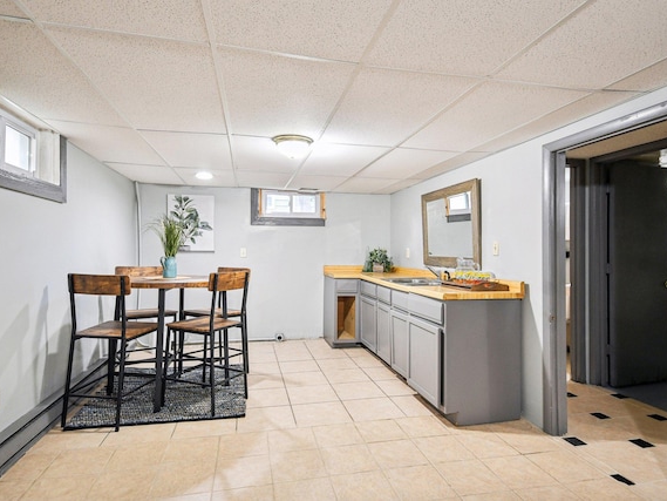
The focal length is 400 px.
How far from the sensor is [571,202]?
3.72 meters

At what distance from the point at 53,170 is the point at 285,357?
9.23 ft

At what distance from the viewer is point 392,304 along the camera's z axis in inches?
150

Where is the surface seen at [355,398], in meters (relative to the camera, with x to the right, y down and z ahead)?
(0.18, 1.22, 3.27)

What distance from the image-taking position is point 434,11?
4.47 feet

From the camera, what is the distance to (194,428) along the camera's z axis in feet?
8.89

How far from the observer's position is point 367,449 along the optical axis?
7.97ft

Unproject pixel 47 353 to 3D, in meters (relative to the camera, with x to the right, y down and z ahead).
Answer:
(-1.98, 0.71, 2.75)

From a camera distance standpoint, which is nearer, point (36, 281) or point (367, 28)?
point (367, 28)

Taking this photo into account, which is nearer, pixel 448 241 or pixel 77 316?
pixel 77 316

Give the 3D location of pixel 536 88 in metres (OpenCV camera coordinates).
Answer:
(1.01, -0.81, 1.99)

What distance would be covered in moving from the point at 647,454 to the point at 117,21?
138 inches

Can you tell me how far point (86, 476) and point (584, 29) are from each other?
10.2ft

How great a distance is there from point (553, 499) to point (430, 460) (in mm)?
631

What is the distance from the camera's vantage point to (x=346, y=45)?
5.20ft

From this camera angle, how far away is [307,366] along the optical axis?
4137mm

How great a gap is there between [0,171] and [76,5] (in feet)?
4.33

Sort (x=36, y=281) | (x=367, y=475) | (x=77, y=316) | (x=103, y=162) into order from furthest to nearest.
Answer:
(x=103, y=162), (x=77, y=316), (x=36, y=281), (x=367, y=475)

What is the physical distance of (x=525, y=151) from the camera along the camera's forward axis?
2900 millimetres

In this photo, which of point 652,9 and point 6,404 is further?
point 6,404

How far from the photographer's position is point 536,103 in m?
2.18

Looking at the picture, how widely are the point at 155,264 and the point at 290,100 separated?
354 centimetres

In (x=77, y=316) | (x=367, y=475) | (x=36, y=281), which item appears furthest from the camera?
(x=77, y=316)
